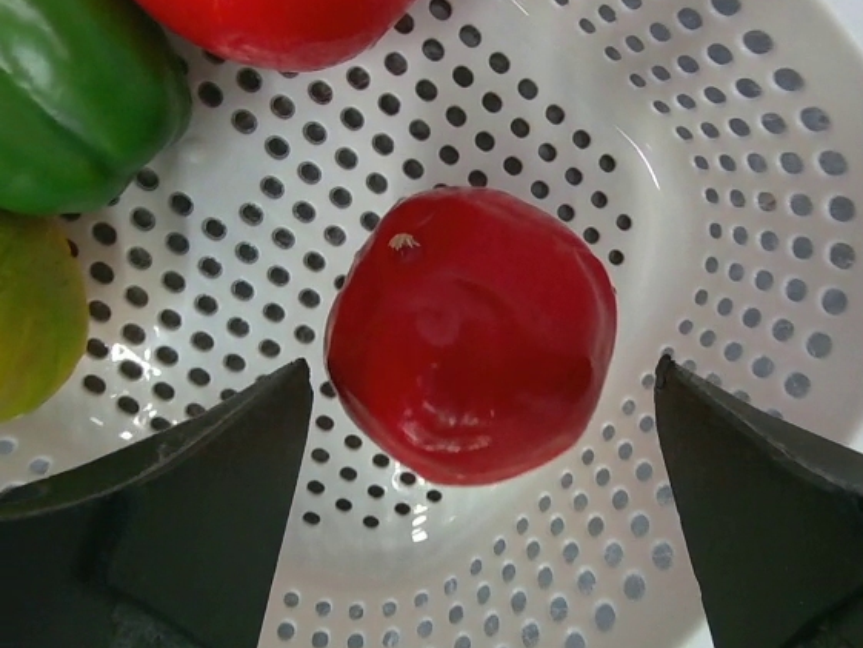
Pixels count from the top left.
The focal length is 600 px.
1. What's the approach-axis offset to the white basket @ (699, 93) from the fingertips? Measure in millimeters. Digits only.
68
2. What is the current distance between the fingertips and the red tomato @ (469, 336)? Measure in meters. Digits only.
0.021
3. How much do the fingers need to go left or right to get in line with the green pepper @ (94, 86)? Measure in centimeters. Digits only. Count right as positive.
-8.4
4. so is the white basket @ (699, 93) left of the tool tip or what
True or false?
False.
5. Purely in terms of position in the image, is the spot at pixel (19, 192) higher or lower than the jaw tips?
Higher.
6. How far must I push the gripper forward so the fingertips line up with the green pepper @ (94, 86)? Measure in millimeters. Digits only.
39
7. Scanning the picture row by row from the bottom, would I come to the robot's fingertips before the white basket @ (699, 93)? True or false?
True.
